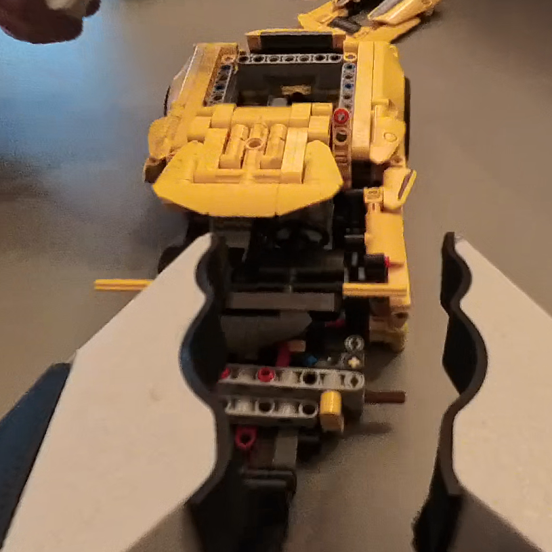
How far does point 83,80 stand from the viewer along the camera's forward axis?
1.295 ft

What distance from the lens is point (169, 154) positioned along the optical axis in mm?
248

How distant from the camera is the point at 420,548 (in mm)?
178

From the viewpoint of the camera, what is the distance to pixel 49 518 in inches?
2.76

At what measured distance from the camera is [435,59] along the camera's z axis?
359 mm

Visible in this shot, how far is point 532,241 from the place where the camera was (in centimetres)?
25.4

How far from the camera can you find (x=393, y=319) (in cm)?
20.9

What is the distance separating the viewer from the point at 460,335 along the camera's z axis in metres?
0.098

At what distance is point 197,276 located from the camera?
0.120 meters
